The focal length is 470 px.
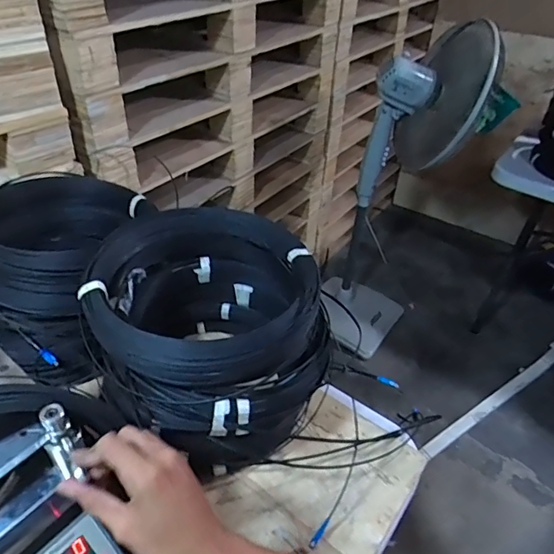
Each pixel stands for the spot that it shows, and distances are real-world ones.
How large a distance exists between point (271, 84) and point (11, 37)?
769mm

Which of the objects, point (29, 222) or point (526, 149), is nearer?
point (29, 222)

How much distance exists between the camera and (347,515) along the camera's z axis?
64.0 cm

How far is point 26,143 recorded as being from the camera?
88.7 centimetres

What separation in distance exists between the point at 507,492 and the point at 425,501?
276 mm

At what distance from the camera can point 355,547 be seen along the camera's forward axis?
612 mm

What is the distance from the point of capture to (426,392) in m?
1.81

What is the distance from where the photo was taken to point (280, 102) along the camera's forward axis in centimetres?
158.2

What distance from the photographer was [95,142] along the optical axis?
99.8cm

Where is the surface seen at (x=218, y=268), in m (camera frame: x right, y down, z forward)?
(-0.099, -0.015, 0.798)

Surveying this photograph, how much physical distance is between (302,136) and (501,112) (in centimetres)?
67.0

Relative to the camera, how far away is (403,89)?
1256mm

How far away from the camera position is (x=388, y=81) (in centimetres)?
127.0

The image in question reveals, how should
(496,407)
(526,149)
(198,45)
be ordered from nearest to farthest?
(198,45)
(526,149)
(496,407)

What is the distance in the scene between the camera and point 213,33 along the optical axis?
1.22 meters

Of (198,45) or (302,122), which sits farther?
(302,122)

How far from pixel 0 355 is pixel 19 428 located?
5.52 inches

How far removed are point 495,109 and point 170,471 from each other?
1.28 m

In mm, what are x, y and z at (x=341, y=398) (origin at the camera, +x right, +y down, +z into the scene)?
(108, 204, 786)

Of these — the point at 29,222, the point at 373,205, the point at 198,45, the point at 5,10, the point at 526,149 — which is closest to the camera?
the point at 5,10

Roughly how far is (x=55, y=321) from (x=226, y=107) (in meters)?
0.81

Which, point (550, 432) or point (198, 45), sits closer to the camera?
point (198, 45)

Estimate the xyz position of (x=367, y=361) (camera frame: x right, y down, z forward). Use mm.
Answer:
(357, 333, 1839)
